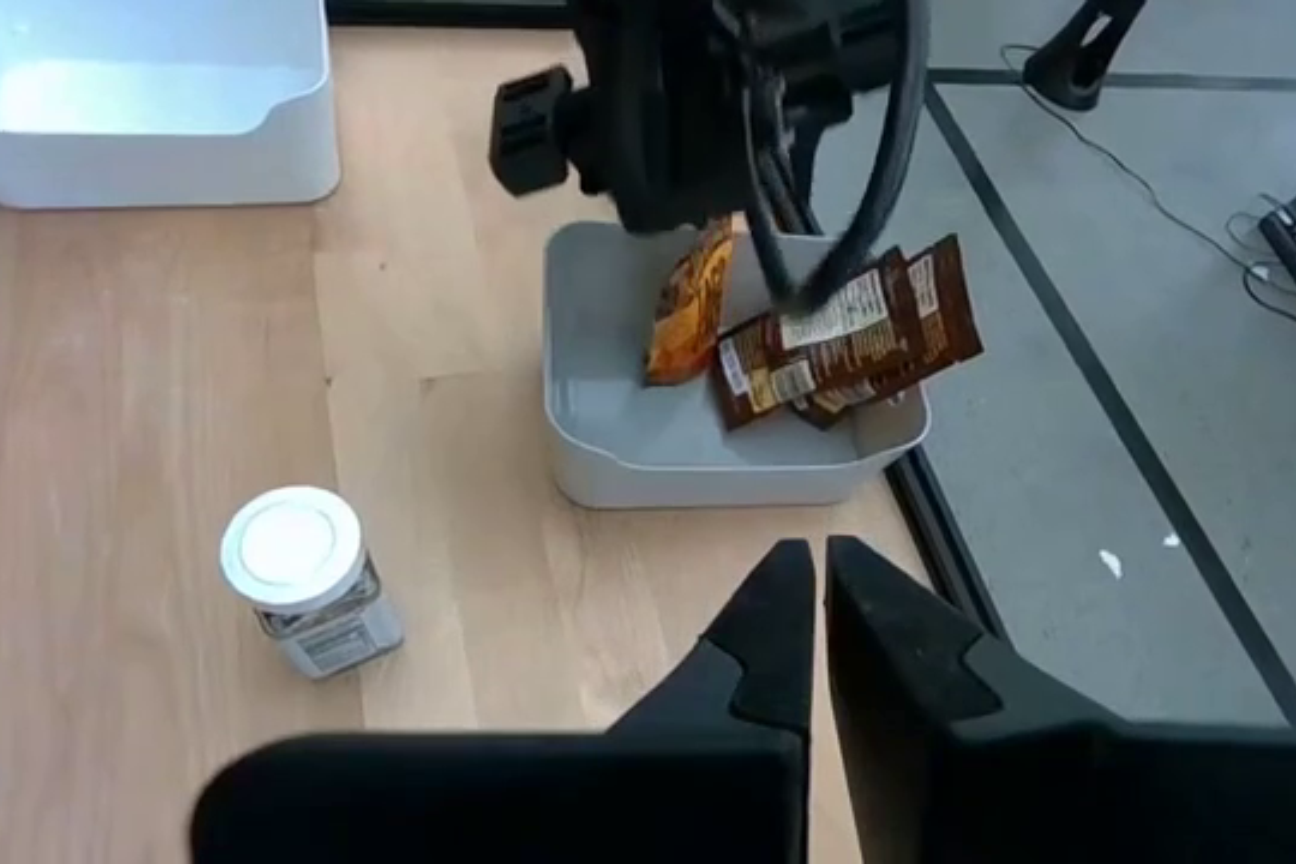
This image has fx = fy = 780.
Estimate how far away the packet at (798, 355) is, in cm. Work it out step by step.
Real size ≈ 12.4 cm
Edge pixels: (717, 396), (916, 298)
Apparent size = √((916 − 717)² + (396 − 298)²) = 222 px
Depth = focal length × real size / apparent size = 780 × 12.4 / 222 = 43.6 cm
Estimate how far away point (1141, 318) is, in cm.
187.9
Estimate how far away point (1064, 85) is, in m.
2.252
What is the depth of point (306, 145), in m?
0.435
